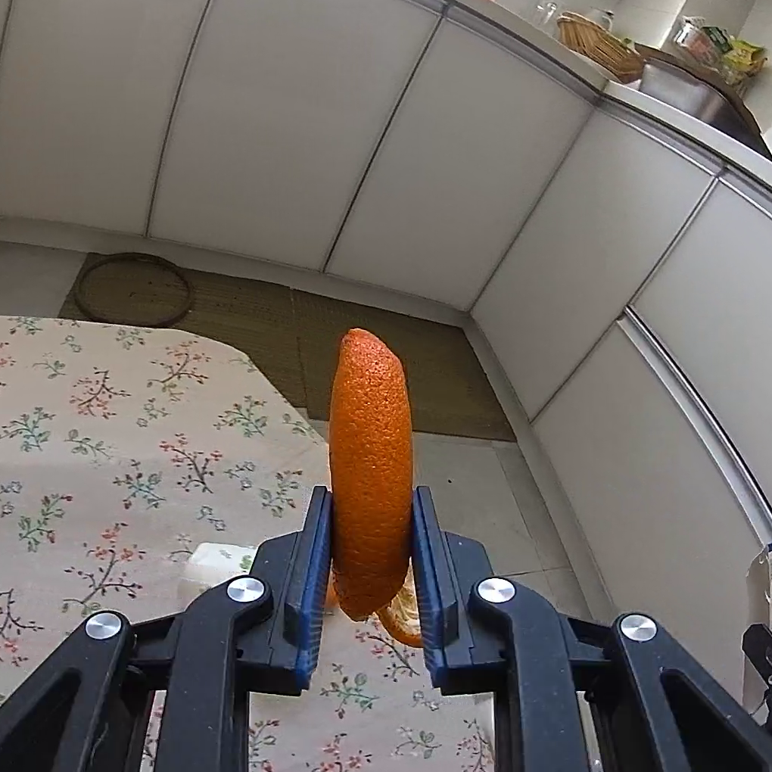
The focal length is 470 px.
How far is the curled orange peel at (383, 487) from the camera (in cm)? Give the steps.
True size ≈ 2.1 cm
Edges: (331, 490), (413, 486)
Apparent size = √((413 − 331)² + (490 − 486)²) = 82 px
Distance = focal length × true size ÷ apparent size = 470 × 2.1 ÷ 82 = 12.0 cm
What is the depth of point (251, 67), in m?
0.666
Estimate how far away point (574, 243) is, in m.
0.873
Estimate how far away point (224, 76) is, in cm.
66.6
